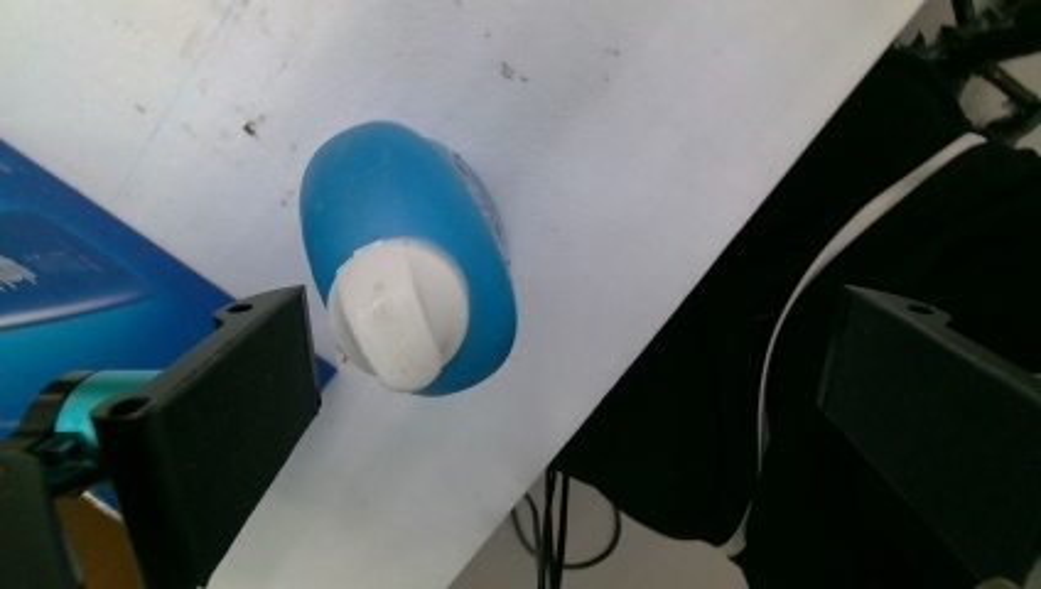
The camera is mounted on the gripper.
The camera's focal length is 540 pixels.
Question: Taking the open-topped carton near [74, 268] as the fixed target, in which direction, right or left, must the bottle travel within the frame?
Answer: left

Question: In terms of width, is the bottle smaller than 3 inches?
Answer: Yes

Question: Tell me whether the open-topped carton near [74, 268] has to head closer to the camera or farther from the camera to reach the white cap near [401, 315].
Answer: closer

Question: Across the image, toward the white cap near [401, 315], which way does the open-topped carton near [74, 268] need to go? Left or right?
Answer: right

